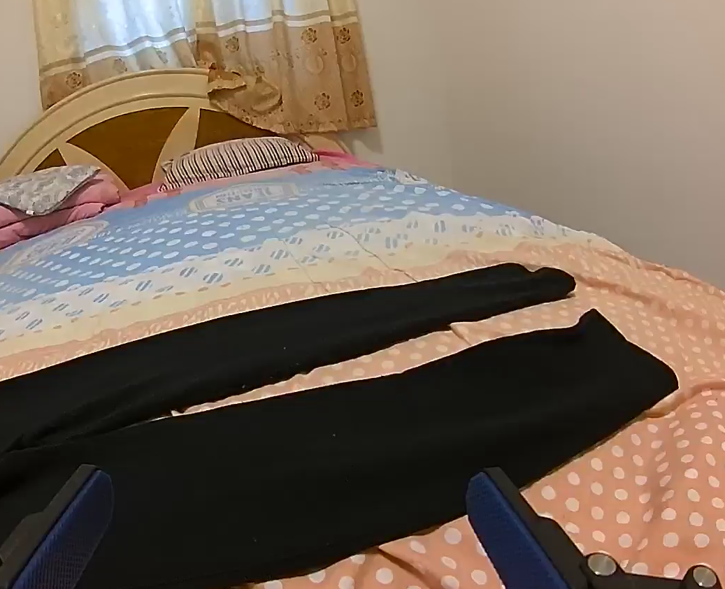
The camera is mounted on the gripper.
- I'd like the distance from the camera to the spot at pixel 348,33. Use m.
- 1.646 m.
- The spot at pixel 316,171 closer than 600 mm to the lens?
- No.
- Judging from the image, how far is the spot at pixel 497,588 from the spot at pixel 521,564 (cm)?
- 12.4 cm.
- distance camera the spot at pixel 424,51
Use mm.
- 1819 mm.
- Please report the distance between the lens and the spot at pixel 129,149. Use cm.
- 146.3 cm.
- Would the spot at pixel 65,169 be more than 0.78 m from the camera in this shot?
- Yes.
